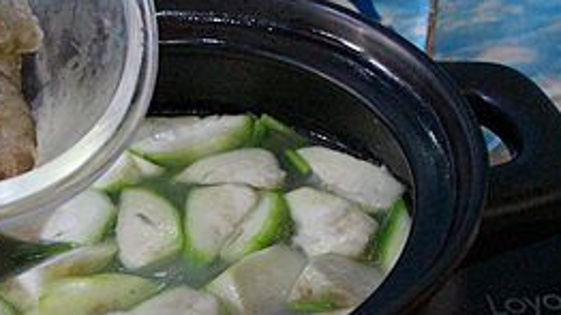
what depth is the pot handle at pixel column 534, row 161 at
A rough figure will do.
Answer:
73 cm
